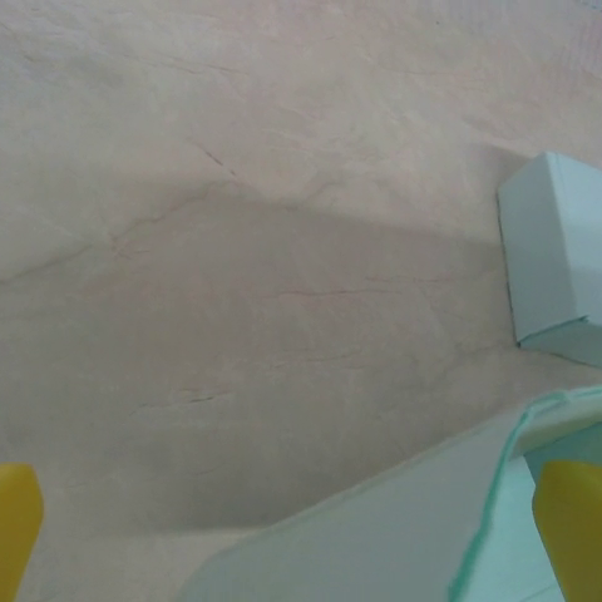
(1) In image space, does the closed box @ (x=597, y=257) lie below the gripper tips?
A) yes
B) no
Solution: B
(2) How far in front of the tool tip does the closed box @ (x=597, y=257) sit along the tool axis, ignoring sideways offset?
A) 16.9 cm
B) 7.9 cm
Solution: A
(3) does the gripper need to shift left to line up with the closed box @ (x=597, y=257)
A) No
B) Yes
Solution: A
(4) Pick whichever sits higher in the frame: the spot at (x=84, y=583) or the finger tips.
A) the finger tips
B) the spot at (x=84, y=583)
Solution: A
